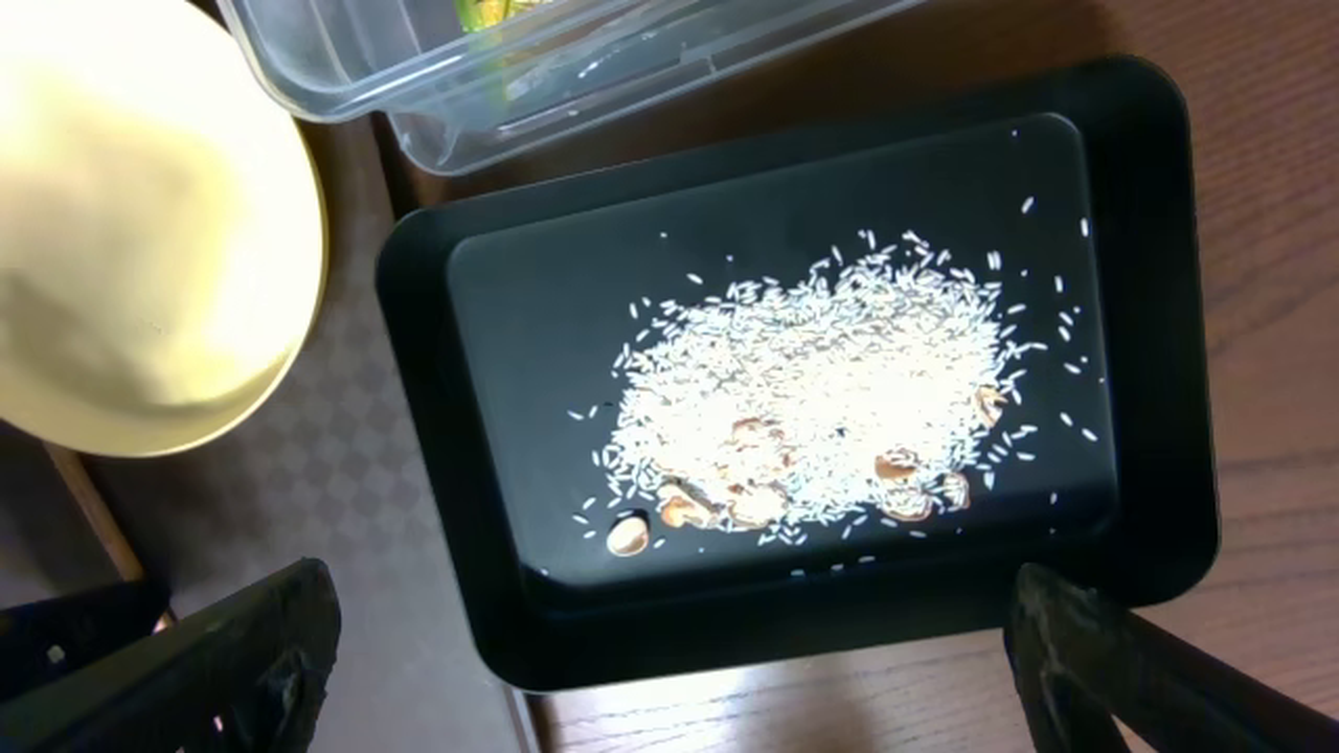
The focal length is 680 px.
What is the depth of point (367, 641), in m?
0.304
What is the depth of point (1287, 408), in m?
0.260
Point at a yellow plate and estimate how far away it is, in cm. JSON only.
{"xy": [164, 226], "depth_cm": 27.5}
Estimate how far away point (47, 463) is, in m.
0.299
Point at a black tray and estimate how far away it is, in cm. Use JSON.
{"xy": [513, 272], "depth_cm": 26.9}
